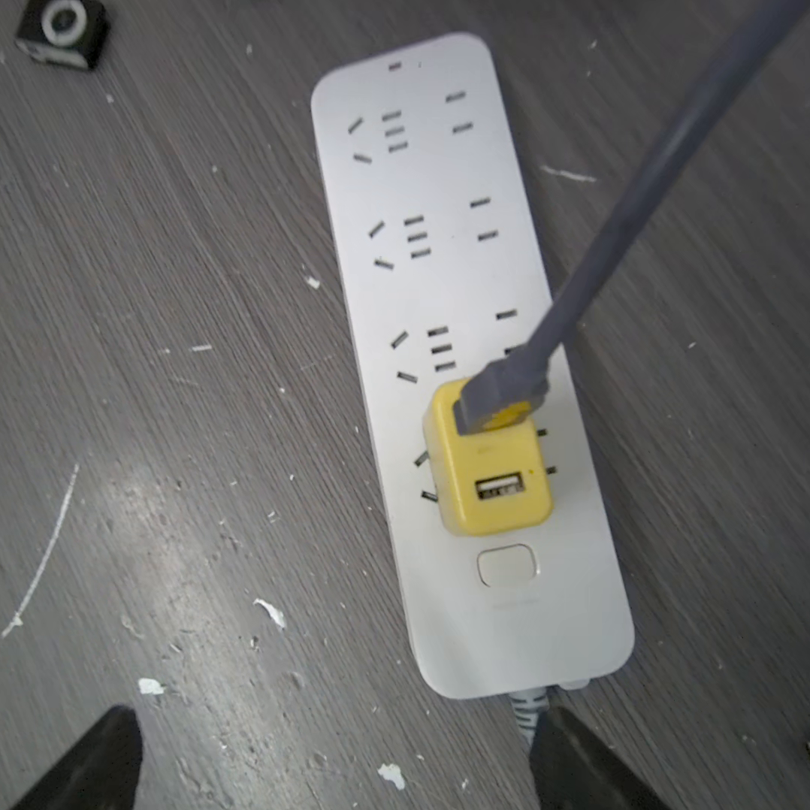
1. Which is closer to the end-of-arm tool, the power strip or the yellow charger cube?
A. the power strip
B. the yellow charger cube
B. the yellow charger cube
